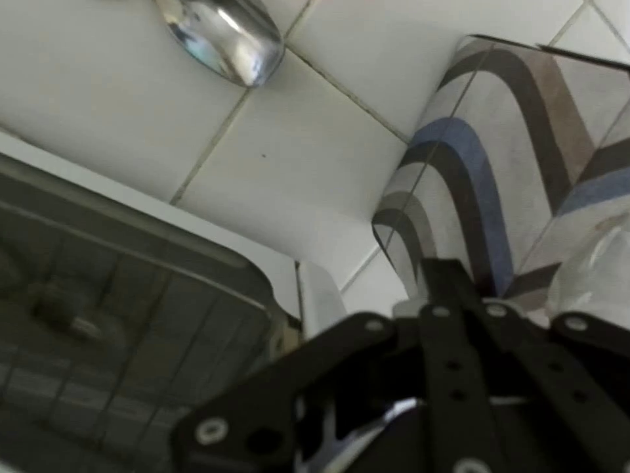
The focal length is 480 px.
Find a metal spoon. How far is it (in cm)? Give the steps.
Pixel: (226, 31)
Endpoints: (180, 43), (283, 43)
Size in the image = 283 − 180 = 103 px
Physical size ≈ 4.4 cm
Depth = focal length × physical size / size in the image = 480 × 4.4 / 103 = 20.5 cm
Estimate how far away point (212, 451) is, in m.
0.081
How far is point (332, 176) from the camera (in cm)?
26.6
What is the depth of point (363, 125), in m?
0.256
